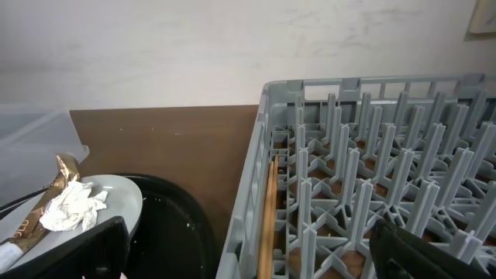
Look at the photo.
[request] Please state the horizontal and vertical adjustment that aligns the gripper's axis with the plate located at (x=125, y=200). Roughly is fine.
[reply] 0.17 m to the left and 0.15 m down
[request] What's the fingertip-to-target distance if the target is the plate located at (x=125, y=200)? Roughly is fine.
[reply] 0.31 m
